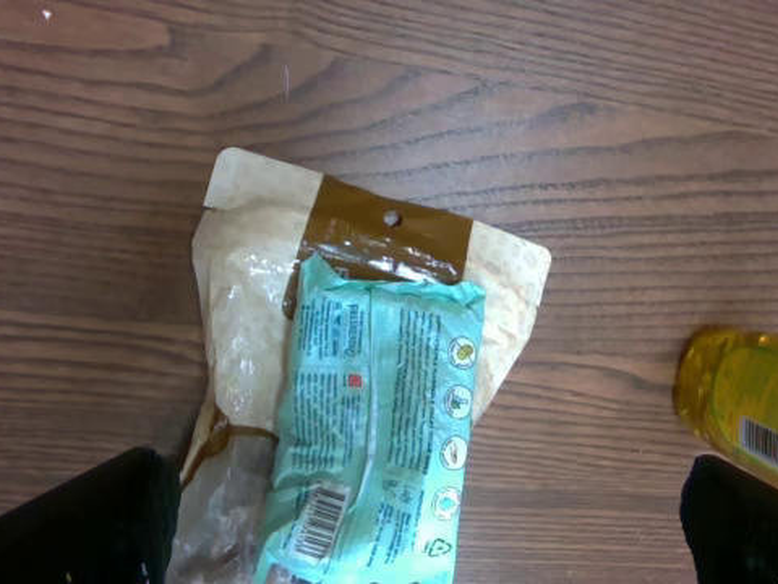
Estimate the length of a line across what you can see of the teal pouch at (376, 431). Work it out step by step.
Physical size ≈ 7.4 cm
Endpoints: (277, 417), (467, 444)
Size in the image = sqrt((467 - 277)^2 + (444 - 417)^2) = 192 px
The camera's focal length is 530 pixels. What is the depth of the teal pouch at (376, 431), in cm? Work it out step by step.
Depth = focal length * physical size / size in the image = 530 * 7.4 / 192 = 20.4 cm
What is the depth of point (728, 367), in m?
0.244
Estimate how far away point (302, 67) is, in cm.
22.1
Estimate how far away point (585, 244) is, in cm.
25.4
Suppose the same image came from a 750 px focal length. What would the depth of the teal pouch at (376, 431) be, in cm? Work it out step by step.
Depth = focal length * physical size / size in the image = 750 * 7.4 / 192 = 28.9 cm
